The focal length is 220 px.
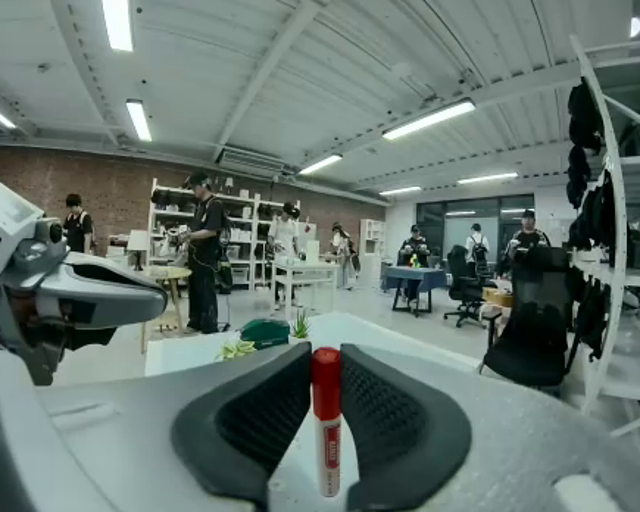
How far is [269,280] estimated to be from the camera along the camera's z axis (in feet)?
14.934

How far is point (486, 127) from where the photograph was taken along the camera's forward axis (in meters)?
2.361

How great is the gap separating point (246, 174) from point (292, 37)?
137.81 inches

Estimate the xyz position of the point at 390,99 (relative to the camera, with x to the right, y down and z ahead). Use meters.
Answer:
(0.842, -1.858, 2.211)

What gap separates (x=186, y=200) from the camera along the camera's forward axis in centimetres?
374.2

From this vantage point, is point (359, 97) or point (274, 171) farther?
point (274, 171)

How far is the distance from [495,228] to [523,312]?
3790mm

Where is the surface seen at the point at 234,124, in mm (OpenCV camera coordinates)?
(-1207, -1820, 2692)

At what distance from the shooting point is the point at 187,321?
2.343 m

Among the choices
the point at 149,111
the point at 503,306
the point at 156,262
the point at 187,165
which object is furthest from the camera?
the point at 187,165

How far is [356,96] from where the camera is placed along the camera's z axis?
224.1 centimetres

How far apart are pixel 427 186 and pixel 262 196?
12.056 feet

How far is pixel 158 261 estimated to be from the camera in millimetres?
3457

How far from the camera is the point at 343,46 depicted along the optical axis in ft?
4.913

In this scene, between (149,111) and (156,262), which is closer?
(149,111)

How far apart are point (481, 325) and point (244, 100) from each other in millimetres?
4246

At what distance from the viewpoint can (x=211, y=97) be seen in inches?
90.54

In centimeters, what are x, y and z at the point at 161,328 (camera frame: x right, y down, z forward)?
(-170.6, 81.0, 208.2)

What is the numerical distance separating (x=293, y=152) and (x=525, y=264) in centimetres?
406.4

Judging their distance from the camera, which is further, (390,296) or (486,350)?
(390,296)

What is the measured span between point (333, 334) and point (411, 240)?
3.390m

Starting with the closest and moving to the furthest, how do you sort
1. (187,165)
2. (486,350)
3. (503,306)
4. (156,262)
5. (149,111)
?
(503,306) → (486,350) → (149,111) → (156,262) → (187,165)

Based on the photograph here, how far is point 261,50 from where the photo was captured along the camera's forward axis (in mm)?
1570
